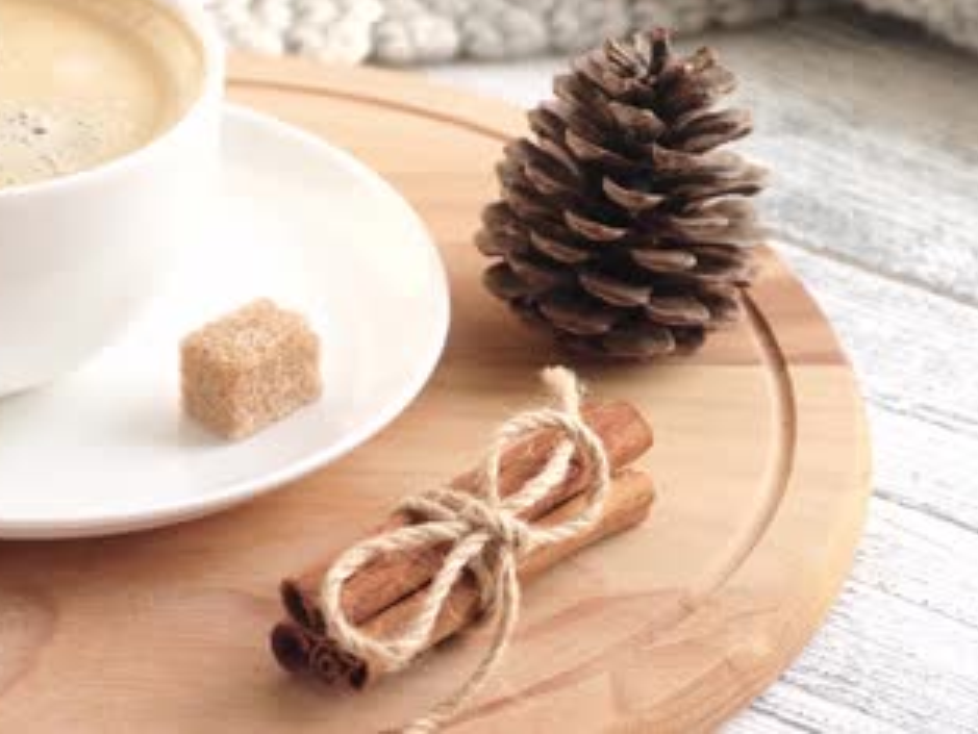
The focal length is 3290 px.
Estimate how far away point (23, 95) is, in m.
0.589
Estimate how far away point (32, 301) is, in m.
0.559
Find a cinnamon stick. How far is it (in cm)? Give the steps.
Position in the image: (510, 479)
Edges: (295, 619), (642, 416)
Size in pixels = √((642 − 295)² + (619 − 416)²) = 402 px
Physical size ≈ 6.6 cm
Depth = focal length × physical size / size in pixels = 3290 × 6.6 / 402 = 54.0 cm
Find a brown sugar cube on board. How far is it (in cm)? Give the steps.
Position in the image: (251, 370)
Edges: (185, 410), (314, 332)
Size in pixels = √((314 − 185)² + (410 − 332)²) = 151 px
Physical size ≈ 2.6 cm
Depth = focal length × physical size / size in pixels = 3290 × 2.6 / 151 = 56.6 cm
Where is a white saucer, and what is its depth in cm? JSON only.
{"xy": [104, 404], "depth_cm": 58.9}
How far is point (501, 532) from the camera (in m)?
0.536
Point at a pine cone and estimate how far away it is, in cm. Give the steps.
Position in the image: (626, 204)
Edges: (592, 351), (667, 32)
Size in pixels = √((667 − 592)² + (351 − 32)²) = 328 px
Physical size ≈ 6.0 cm
Depth = focal length × physical size / size in pixels = 3290 × 6.0 / 328 = 60.2 cm
